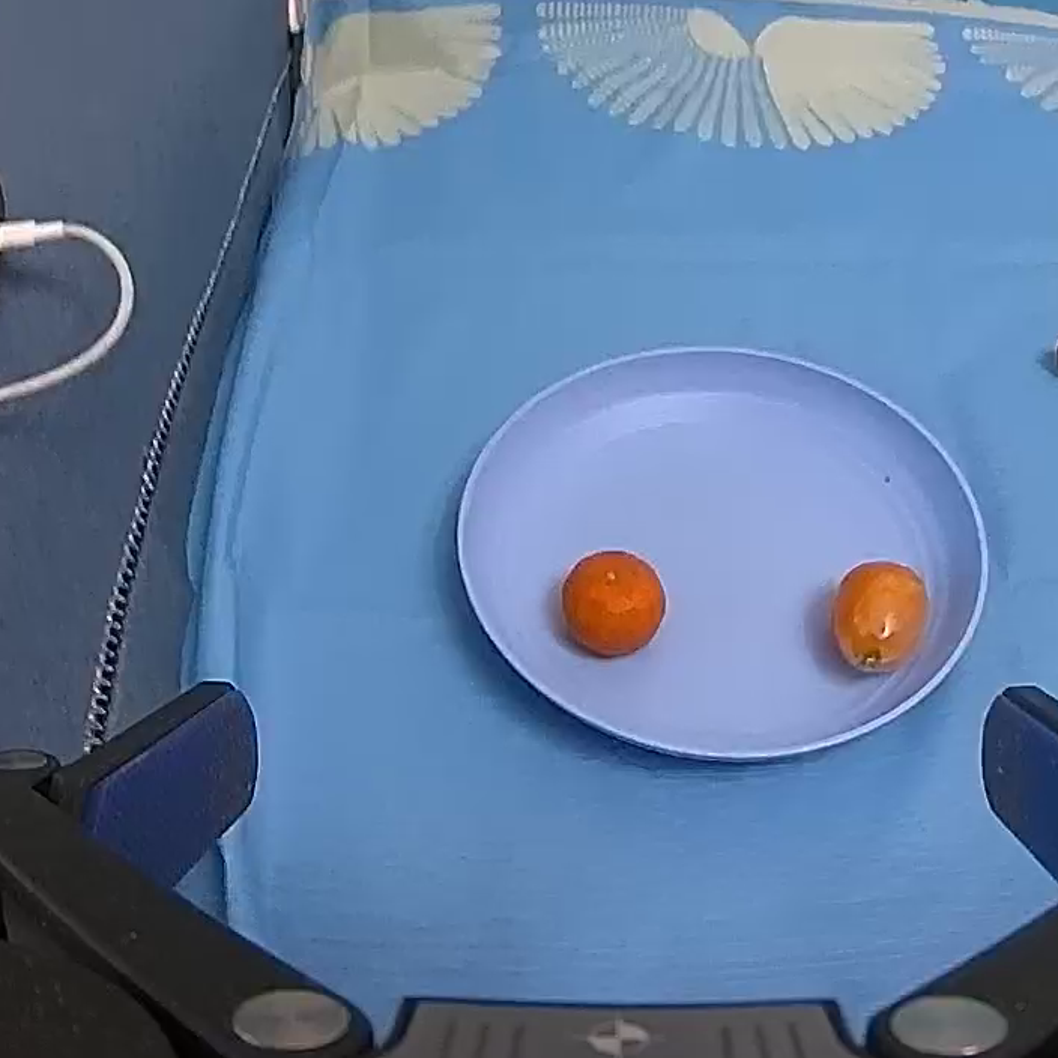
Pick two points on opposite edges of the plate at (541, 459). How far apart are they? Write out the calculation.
True size ≈ 19.9 cm
Edges: (457, 556), (986, 556)
Size in the image = 986 - 457 = 529 px
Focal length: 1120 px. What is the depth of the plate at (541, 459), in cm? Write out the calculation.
Depth = focal length · true size / size in the image = 1120 · 19.9 / 529 = 42.1 cm
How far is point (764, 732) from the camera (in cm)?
37.6
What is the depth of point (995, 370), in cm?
51.8
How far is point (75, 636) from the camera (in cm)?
31.8
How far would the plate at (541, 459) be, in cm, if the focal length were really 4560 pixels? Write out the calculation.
Depth = focal length · true size / size in the image = 4560 · 19.9 / 529 = 171.5 cm
